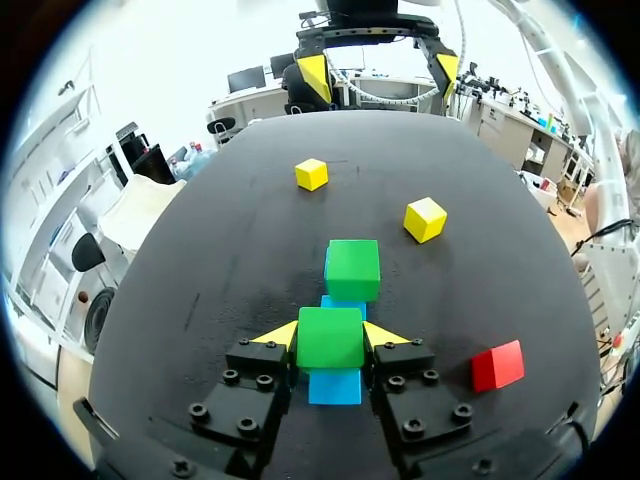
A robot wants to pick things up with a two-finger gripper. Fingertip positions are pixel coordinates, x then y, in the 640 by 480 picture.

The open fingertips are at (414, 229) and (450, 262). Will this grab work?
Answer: No

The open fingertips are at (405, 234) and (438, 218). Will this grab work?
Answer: Yes

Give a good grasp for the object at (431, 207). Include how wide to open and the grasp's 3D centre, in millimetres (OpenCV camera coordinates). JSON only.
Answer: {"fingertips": [[399, 206], [447, 249]], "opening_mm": 75, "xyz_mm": [98, -20, 207]}

